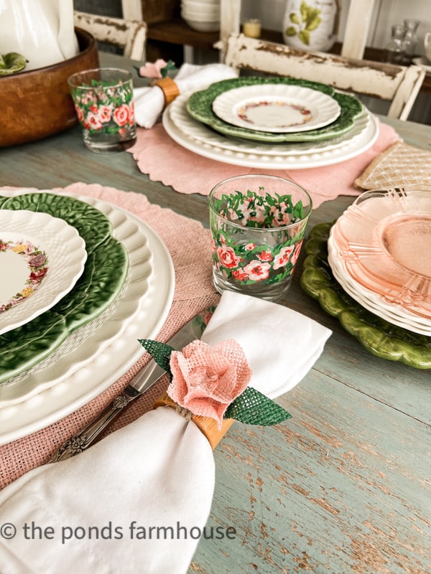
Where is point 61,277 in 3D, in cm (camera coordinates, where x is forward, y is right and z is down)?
(41, -14, -1)

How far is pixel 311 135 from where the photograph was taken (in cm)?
68

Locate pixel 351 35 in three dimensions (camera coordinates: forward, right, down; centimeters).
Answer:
(164, 49, -91)

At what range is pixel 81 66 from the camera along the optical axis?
77 cm

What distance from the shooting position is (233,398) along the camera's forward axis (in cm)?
32

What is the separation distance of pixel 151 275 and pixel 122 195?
0.87ft

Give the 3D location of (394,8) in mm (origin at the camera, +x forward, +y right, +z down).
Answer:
(1852, 731, -1139)

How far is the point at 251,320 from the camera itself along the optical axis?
0.43m

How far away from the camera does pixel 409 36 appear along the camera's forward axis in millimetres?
1726

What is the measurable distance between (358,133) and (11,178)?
22.0 inches

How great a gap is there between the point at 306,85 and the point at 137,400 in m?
0.71

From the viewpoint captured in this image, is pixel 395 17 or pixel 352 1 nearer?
pixel 352 1

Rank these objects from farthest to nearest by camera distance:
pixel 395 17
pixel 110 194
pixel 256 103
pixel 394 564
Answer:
pixel 395 17, pixel 256 103, pixel 110 194, pixel 394 564

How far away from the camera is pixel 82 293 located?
0.40m

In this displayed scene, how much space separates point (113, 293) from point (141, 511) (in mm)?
171

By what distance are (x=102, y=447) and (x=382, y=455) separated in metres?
0.22

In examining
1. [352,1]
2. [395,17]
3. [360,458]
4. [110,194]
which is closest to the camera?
[360,458]

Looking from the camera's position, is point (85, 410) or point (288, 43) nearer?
point (85, 410)

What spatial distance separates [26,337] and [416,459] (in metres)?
0.32

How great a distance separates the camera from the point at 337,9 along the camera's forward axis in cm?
173

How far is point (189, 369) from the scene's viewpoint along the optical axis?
34 centimetres

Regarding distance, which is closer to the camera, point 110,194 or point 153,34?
point 110,194

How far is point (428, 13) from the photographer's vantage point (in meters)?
1.78
